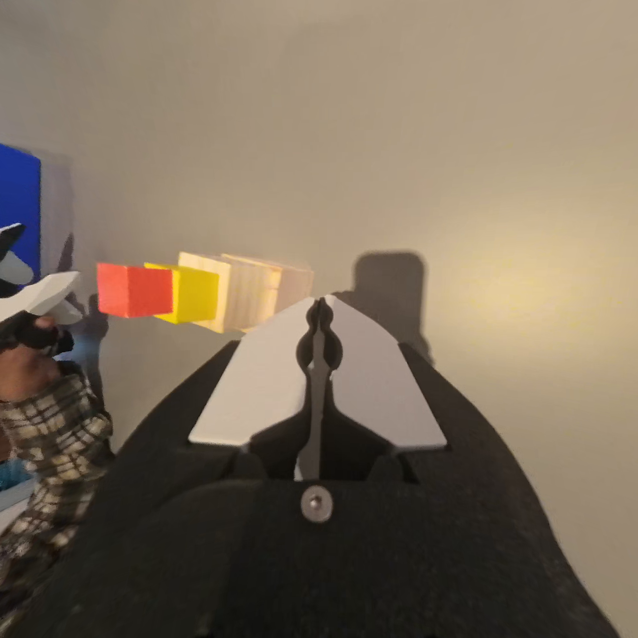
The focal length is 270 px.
Operator: Give me the depth of point <414, 175>.
(a) 9.1 centimeters
(b) 17.9 centimeters
(c) 12.7 centimeters
Robot: b
Operator: Give me the depth of point <79, 290>.
(a) 36.7 centimeters
(b) 18.6 centimeters
(c) 72.3 centimeters
(d) 142.7 centimeters
Robot: a
Operator: Give me the depth of point <625, 70>.
(a) 13.3 centimeters
(b) 24.8 centimeters
Robot: a
